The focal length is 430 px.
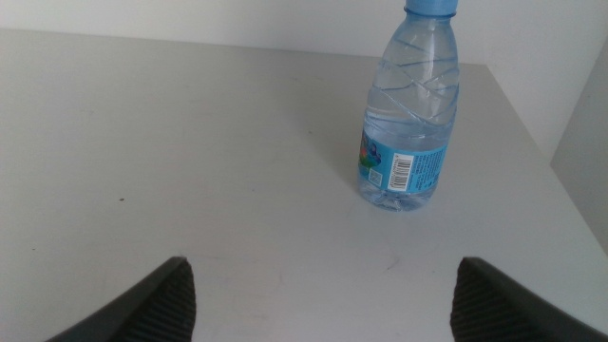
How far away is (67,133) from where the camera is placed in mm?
419

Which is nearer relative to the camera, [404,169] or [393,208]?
[404,169]

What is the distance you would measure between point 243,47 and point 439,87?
414 millimetres

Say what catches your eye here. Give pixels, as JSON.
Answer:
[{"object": "water bottle", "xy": [408, 114]}]

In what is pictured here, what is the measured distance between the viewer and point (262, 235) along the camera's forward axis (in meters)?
0.32

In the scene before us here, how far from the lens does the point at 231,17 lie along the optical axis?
603 millimetres

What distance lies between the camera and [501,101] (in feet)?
1.70

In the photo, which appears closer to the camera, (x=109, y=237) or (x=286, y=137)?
(x=109, y=237)

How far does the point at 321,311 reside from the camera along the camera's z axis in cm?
26.6

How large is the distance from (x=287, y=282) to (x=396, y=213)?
0.11 meters

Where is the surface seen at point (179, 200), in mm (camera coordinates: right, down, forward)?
(-95, 22, 346)

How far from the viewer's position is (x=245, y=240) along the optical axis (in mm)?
312

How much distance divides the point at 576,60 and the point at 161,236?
56.7cm

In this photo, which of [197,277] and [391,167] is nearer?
[197,277]

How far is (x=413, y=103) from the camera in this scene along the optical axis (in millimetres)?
282

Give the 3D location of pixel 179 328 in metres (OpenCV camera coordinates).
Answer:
(-0.029, 0.038, 0.106)

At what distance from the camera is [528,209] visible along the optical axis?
353 mm

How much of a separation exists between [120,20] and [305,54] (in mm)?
269
